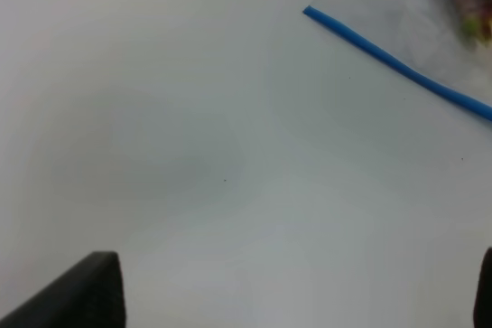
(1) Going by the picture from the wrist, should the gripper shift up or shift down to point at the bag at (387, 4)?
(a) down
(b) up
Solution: b
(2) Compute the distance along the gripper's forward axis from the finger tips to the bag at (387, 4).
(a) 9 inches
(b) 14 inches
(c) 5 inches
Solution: b
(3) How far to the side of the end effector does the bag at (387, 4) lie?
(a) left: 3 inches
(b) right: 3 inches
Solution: b
